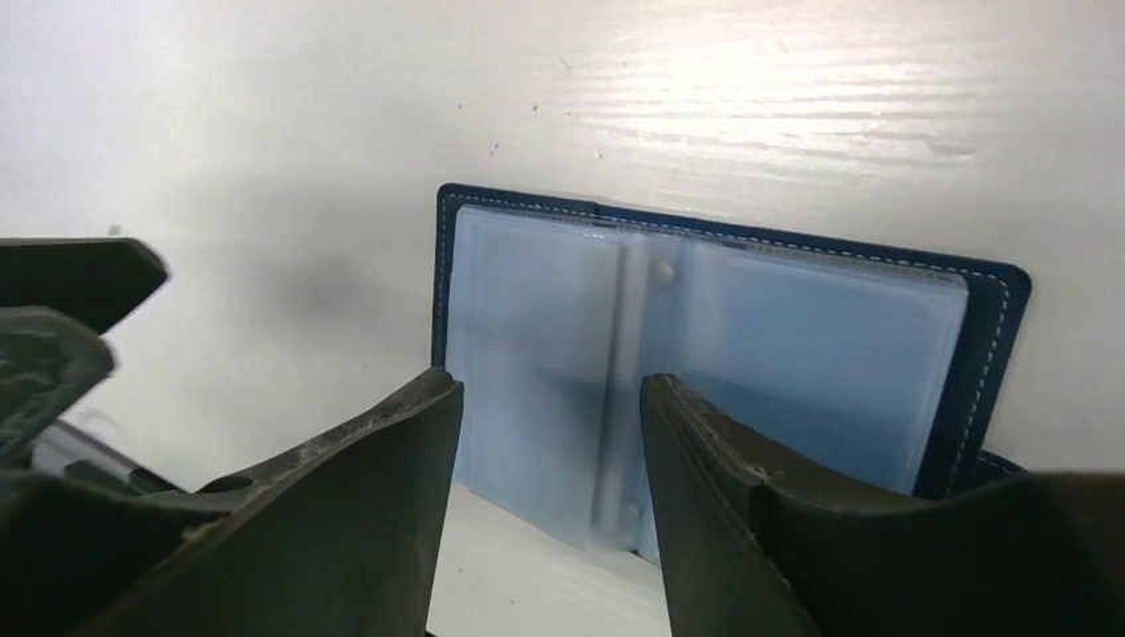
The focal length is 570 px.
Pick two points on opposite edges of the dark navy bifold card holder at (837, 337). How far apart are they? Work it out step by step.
True span ≈ 16.2 cm
Edge pixels: (432, 353), (983, 434)
Span in pixels = sqrt((983 - 432)^2 + (434 - 353)^2) = 557 px
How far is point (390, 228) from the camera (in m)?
0.209
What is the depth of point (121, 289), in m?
0.155
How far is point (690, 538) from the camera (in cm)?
10.0
